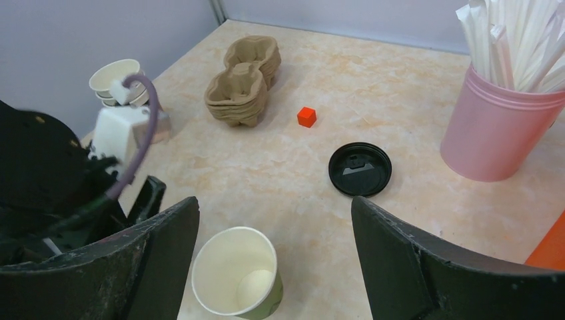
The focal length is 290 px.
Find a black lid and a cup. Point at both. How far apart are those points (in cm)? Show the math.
Black lid: pixel (360, 161), depth: about 45.0 cm
Cup: pixel (236, 277), depth: about 37.5 cm
Difference across the image: about 23.6 cm
Depth difference = 45.0 - 37.5 = 7.5 cm
Straight-line distance = sqrt(difference across the image^2 + depth difference^2) = sqrt(23.6^2 + 7.5^2) = 24.8 cm
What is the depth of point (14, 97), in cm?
57.6
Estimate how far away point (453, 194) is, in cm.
40.7
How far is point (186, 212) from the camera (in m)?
0.127
